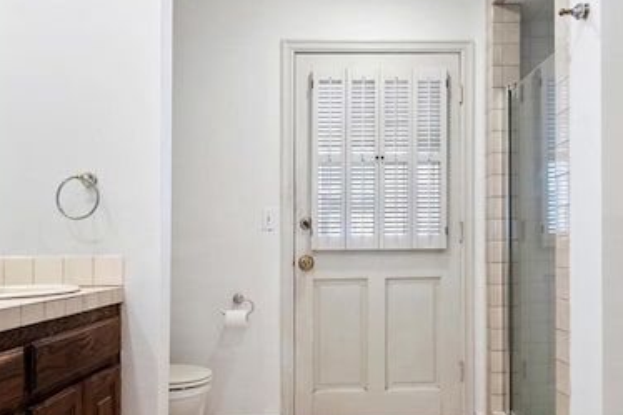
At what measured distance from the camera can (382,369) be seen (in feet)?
10.5

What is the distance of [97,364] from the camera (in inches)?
77.0

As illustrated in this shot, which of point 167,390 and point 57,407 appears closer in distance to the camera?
point 57,407

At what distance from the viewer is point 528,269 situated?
8.89ft

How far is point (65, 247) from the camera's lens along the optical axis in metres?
2.21

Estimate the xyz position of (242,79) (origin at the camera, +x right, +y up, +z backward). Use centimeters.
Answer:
(-35, 66, -326)

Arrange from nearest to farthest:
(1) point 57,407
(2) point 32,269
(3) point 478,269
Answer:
(1) point 57,407 → (2) point 32,269 → (3) point 478,269

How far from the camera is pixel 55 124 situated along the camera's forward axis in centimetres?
224

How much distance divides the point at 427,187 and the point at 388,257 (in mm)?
419

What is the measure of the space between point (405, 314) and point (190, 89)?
1613mm

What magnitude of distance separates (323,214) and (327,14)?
41.1 inches

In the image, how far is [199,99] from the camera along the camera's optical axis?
327 cm

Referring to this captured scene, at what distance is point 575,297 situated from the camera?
1933mm

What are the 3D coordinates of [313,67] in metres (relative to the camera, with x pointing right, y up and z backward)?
(0.02, 0.73, -3.28)

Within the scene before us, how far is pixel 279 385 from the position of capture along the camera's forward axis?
3184mm

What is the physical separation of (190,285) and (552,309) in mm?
1780

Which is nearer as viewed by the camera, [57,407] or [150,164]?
[57,407]

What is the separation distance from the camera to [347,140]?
324 centimetres

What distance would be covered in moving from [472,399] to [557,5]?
1.98 metres

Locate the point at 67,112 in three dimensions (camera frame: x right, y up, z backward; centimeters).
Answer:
(-84, 33, -224)

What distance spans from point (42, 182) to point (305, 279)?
4.66 ft

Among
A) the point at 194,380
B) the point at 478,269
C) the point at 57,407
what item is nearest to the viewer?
the point at 57,407
